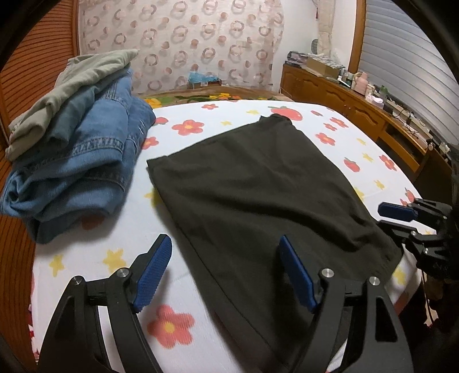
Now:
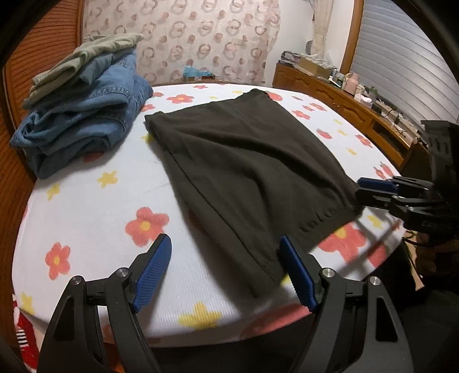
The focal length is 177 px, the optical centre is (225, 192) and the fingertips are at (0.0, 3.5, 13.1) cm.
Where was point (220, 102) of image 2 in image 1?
[236, 132]
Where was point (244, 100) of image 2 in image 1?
[263, 129]
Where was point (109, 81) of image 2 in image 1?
[93, 131]
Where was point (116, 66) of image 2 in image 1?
[102, 102]
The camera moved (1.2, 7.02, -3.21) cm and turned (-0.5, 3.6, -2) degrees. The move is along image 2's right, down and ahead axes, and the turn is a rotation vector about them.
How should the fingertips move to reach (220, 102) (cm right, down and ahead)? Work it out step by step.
In image 1: (236, 132)
Lens distortion: too large to triangulate
Estimated depth ≈ 27.6 cm
Right of the camera ≈ -0.8 cm
Down from the camera ≈ -15.5 cm
Offset = (right, down, depth) - fingertips = (-0.8, -15.5, 27.6) - (0.0, 3.5, 13.1) = (-0.8, -19.0, 14.5) cm
Would closing now pinch that exact spot? no
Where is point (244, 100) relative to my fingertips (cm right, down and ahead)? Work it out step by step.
In image 1: (263, 129)
Lens distortion: too large to triangulate
Estimated depth ≈ 28.5 cm
Right of the camera ≈ 3.4 cm
Down from the camera ≈ -16.4 cm
Offset = (right, down, depth) - fingertips = (3.4, -16.4, 28.5) - (0.0, 3.5, 13.1) = (3.4, -19.9, 15.4) cm
Would closing now pinch that exact spot? no
